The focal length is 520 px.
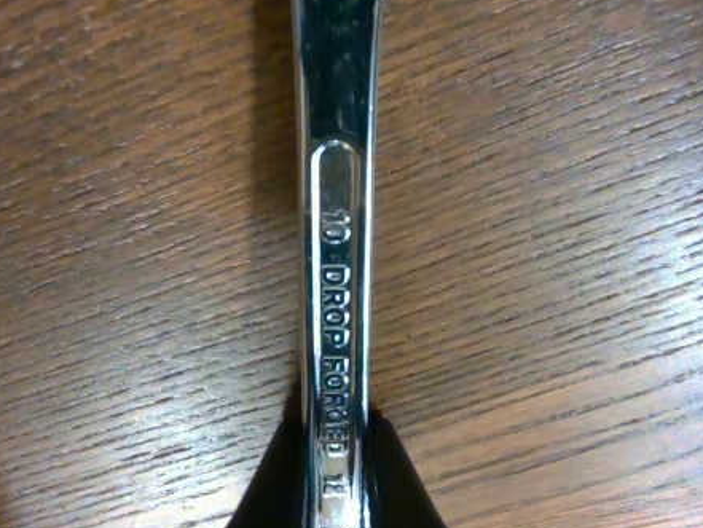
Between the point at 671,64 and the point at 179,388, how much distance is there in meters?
0.091

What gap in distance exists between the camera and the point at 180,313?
0.279 ft

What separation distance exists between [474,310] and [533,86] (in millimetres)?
35

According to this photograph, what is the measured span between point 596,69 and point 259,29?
4.5 centimetres

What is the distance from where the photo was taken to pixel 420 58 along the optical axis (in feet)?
0.224

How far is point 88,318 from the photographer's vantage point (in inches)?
3.35

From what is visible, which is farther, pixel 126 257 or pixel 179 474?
pixel 179 474

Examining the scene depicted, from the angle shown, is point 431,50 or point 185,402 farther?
point 185,402

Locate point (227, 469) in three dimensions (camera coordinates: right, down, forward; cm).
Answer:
(-2.4, 4.0, 10.0)

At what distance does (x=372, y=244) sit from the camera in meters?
0.080

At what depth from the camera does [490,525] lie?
109mm

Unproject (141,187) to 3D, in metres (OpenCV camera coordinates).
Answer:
(-0.031, -0.011, 0.075)

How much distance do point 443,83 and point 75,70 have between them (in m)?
0.050

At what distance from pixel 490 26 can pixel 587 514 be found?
9.7 cm

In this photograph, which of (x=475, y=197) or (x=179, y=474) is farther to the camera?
(x=179, y=474)

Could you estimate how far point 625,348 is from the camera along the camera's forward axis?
0.089 m

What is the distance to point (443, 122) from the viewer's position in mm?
72

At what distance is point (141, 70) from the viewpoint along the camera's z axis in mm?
68

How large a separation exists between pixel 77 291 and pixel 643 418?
0.102 m

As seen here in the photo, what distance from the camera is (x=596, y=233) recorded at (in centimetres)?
8.0

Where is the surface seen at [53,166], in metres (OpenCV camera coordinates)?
(-0.043, -0.014, 0.074)
